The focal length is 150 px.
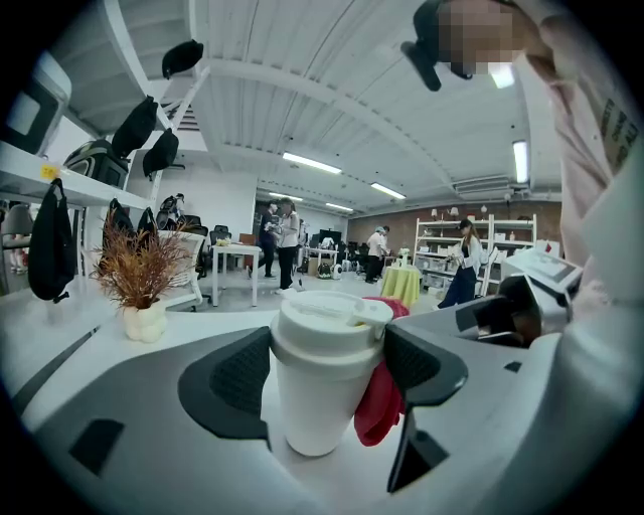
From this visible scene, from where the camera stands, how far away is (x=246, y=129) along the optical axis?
7.032 ft

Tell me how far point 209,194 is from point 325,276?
3.89 m

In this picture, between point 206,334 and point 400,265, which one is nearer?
point 206,334

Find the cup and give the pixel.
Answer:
(320,402)

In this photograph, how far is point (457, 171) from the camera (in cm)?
248.2

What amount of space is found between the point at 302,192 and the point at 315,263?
2.68m

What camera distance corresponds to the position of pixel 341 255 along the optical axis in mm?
4937

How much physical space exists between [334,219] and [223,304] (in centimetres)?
492.0

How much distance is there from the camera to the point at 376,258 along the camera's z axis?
4009 millimetres

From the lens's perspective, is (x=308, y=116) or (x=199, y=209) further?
(x=199, y=209)

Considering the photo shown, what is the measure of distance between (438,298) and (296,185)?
5.24 meters

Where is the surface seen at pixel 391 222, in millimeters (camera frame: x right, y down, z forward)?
(2412, -1142, 5195)

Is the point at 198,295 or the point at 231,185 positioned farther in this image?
the point at 231,185

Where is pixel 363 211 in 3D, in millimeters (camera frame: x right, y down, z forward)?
(1537, -1707, 5868)

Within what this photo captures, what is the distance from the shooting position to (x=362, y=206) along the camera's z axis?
18.891 feet

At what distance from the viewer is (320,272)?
3997 mm

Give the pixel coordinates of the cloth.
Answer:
[380,399]

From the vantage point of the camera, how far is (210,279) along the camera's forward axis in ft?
8.45

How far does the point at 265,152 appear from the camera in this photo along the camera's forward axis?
9.568ft
